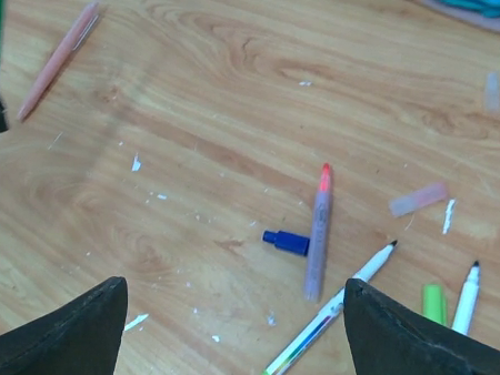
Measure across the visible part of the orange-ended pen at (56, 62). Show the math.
Real size ~ 14.2 cm
Endpoints: (17, 118), (98, 4)
Size in pixels = sqrt((98 - 17)**2 + (118 - 4)**2) = 140 px
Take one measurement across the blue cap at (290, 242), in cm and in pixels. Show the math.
Real size ~ 3.4 cm
Endpoints: (263, 234), (308, 247)
Size in pixels = sqrt((308 - 263)**2 + (247 - 234)**2) = 47 px
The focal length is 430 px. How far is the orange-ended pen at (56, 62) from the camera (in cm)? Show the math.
Distance from the camera = focal length * real size / size in pixels = 430 * 14.2 / 140 = 43.6 cm
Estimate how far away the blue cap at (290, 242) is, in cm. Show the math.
Distance from the camera = focal length * real size / size in pixels = 430 * 3.4 / 47 = 31.1 cm
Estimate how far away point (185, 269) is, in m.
0.339
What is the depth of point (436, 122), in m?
0.322
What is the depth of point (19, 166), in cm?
41.0
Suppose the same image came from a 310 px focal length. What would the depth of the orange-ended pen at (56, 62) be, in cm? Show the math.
Distance from the camera = focal length * real size / size in pixels = 310 * 14.2 / 140 = 31.4 cm
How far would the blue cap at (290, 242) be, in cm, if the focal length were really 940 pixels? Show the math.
Distance from the camera = focal length * real size / size in pixels = 940 * 3.4 / 47 = 68.0 cm
